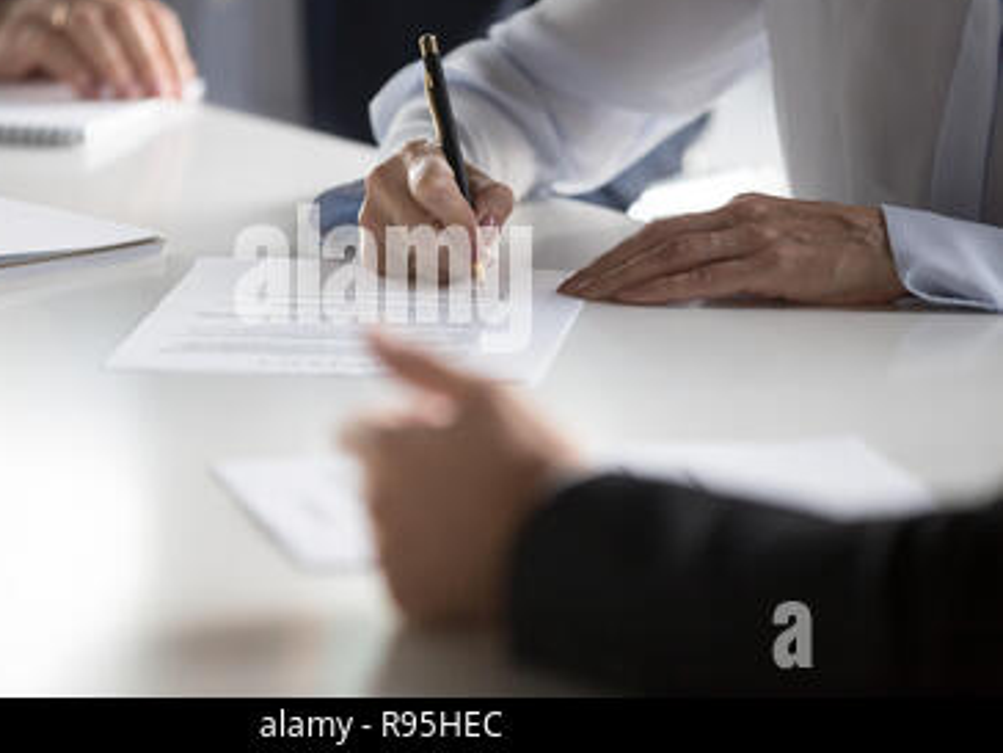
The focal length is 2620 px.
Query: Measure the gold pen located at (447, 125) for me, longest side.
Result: 0.13 m
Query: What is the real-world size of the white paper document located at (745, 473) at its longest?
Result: 0.27 m
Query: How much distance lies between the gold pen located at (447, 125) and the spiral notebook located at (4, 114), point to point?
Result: 0.44 m
